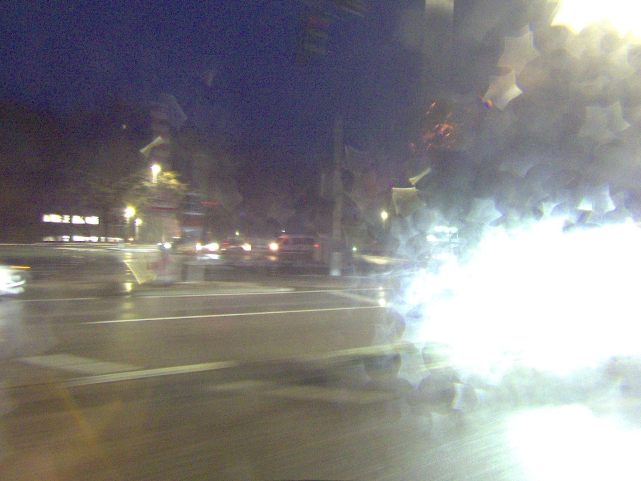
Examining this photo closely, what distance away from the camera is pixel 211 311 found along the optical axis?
27.0 feet

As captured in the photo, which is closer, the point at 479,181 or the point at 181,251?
the point at 181,251

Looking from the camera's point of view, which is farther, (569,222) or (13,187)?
(569,222)

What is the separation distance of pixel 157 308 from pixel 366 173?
1196 cm

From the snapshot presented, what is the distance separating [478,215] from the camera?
4378 cm

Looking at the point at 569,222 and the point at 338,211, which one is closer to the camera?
the point at 338,211

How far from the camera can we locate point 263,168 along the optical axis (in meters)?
54.1

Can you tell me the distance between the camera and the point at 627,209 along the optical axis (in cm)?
946

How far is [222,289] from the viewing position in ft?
38.7

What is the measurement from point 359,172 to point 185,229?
10279 mm

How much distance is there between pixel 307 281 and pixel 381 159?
33.0ft

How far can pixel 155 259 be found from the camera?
12094mm

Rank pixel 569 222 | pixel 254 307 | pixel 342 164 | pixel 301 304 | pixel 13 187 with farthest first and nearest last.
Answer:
pixel 569 222 → pixel 13 187 → pixel 342 164 → pixel 301 304 → pixel 254 307

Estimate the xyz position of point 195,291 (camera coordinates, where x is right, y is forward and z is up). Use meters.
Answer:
(-3.61, 11.34, -1.42)

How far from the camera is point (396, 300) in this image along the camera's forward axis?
5.24m

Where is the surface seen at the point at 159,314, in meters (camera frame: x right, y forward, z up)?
(-4.94, 12.02, -2.17)

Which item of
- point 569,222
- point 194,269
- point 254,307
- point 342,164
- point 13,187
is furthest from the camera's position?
point 569,222

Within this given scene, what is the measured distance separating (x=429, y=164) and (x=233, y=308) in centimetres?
539

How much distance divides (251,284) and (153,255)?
314cm

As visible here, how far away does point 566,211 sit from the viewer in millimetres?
50913

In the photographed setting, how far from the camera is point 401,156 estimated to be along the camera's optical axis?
534 cm

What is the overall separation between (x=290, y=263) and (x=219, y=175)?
26052 mm

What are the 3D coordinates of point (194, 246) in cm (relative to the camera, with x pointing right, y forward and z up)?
(-386, 1205, -18)
